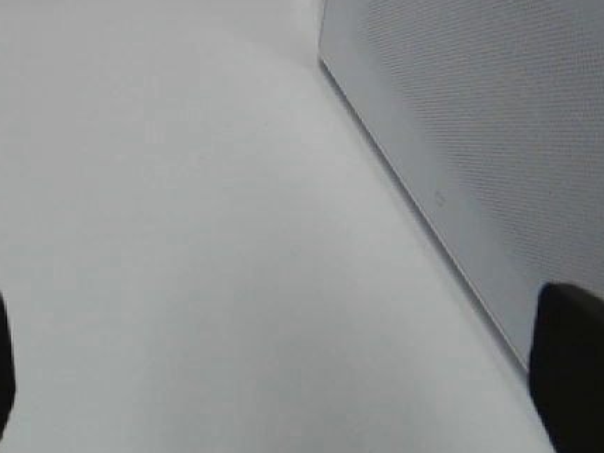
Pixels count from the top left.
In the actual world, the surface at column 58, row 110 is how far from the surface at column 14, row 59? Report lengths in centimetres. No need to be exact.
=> approx. 7 centimetres
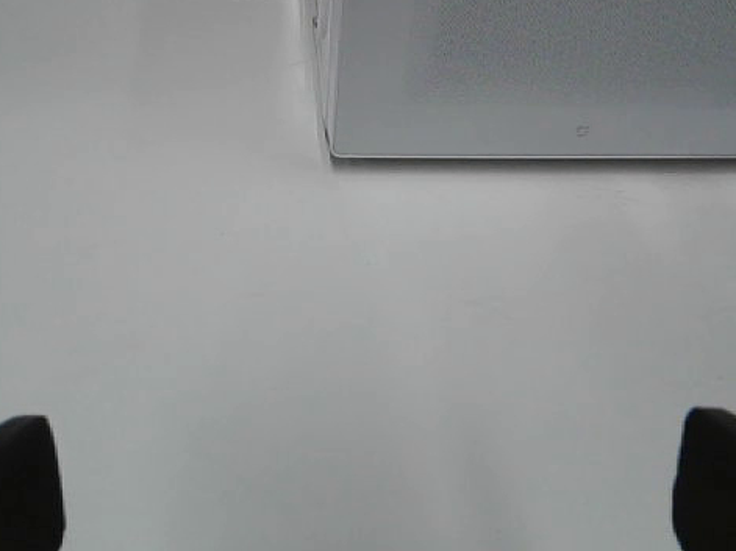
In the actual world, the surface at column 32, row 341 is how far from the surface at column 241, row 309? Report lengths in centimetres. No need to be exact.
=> approx. 12 centimetres
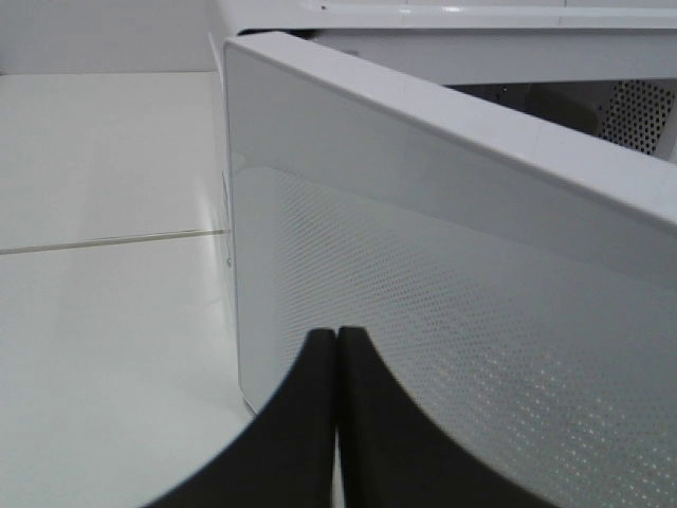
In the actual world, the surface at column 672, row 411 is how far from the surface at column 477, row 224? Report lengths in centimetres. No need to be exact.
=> approx. 6 centimetres
